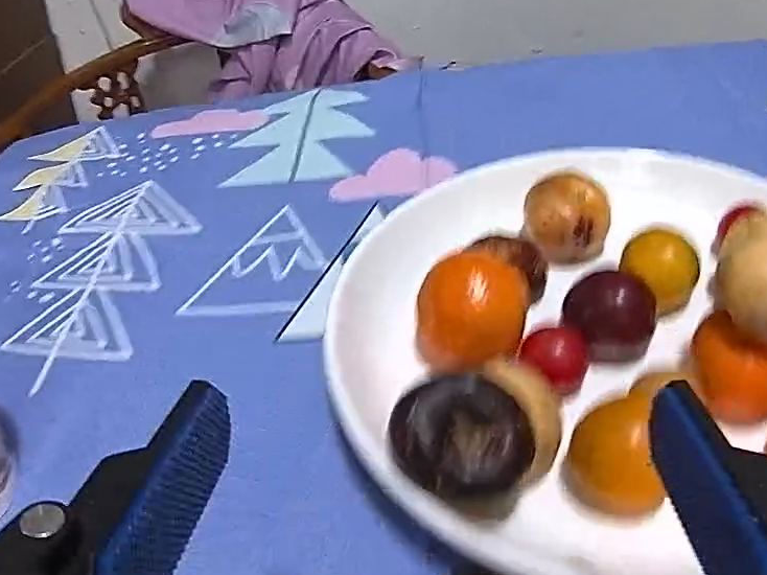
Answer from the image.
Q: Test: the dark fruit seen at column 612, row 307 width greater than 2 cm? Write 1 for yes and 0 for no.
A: 1
